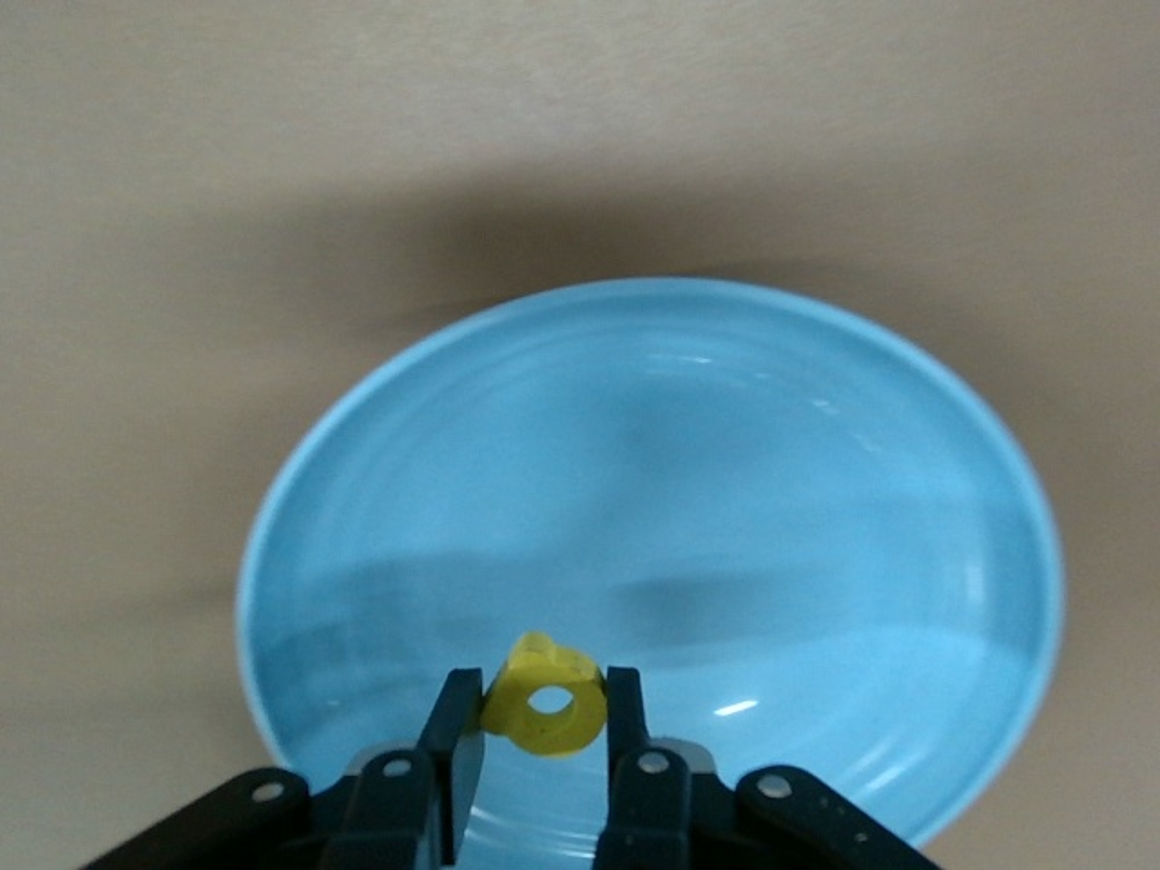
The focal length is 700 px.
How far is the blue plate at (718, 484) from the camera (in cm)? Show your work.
Physical size ≈ 18.2 cm
Edge pixels: (262, 509), (1061, 584)
Size in the image = √((1061 − 262)² + (584 − 509)²) = 803 px
Distance from the camera = focal length × physical size / size in the image = 700 × 18.2 / 803 = 15.9 cm
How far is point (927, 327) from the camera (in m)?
0.165
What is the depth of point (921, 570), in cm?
18.2
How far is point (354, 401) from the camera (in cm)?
14.2
